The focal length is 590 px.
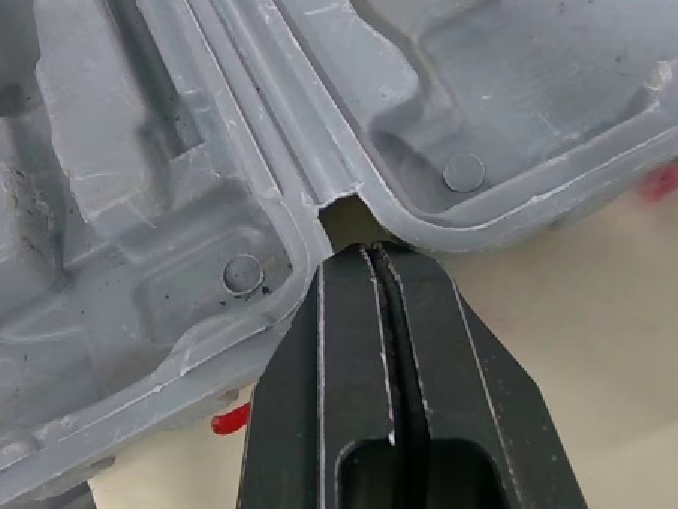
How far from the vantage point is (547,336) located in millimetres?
107

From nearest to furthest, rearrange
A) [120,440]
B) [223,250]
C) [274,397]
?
1. [274,397]
2. [120,440]
3. [223,250]

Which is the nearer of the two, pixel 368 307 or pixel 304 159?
pixel 368 307

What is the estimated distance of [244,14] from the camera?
11.6 centimetres

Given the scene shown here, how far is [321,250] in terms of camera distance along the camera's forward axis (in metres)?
0.092

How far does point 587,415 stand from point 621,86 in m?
0.061

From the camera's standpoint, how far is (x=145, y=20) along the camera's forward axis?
126 millimetres

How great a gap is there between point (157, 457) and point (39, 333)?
3.7 centimetres

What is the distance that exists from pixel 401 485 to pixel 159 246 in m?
0.074

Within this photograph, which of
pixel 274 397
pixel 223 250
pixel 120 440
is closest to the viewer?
pixel 274 397

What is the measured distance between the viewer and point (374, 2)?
0.125 meters

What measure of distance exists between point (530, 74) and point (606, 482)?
0.248 ft

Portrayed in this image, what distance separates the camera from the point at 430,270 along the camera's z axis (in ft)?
0.285

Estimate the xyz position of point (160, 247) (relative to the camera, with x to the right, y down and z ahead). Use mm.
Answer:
(-36, -1, 117)

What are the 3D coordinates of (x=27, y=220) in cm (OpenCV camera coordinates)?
(-6.4, -0.7, 11.8)

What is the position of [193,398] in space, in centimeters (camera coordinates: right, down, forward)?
(-2.3, 2.2, 9.2)

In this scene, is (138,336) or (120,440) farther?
(138,336)

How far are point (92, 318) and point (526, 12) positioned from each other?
0.109m

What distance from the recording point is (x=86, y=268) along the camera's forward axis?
0.120 m

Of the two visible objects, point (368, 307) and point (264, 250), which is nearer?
point (368, 307)

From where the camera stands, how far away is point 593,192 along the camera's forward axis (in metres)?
0.097

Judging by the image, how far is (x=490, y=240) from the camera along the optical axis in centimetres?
9.5

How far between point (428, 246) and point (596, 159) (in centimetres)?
3.1
